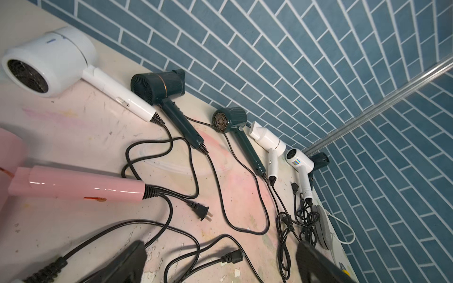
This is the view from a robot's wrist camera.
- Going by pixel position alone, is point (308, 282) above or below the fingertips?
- below
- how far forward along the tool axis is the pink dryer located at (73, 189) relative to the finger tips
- approx. 9.0 cm
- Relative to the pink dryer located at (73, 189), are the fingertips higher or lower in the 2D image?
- lower
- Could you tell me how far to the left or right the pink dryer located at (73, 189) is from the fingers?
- left 17.8 cm
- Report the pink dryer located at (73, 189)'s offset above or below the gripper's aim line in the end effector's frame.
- down 3.6 cm
